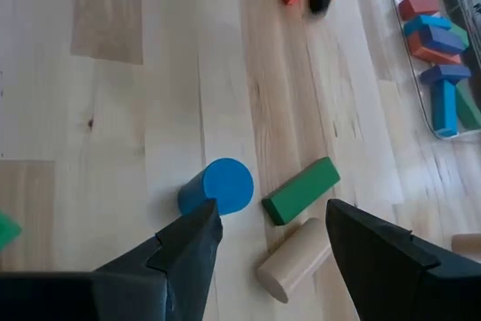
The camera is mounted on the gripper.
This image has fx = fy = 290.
Side to side, the width of the green bar is about 2.6 centimeters.
Of the green bar and the tan cylinder at (293,259), the more remote from the camera is the green bar.
The camera sees the blue cylinder at (219,189) at a depth of 15.0 centimeters.
